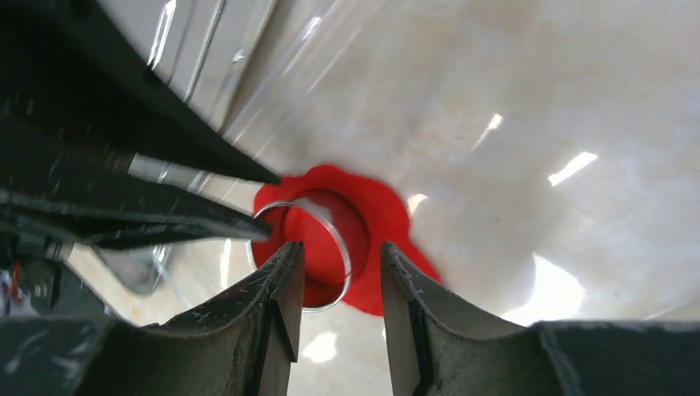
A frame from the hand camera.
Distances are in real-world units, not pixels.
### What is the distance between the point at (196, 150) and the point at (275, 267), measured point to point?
8.2 cm.

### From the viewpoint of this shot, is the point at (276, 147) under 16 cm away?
No.

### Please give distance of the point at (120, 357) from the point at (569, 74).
19.0 cm.

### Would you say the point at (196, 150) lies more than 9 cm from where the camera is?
Yes.

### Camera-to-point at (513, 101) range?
17.3 cm.

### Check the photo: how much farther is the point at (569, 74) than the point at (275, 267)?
5.0 cm.

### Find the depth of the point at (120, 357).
3.3 cm.

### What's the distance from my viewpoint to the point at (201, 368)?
4.8 cm.

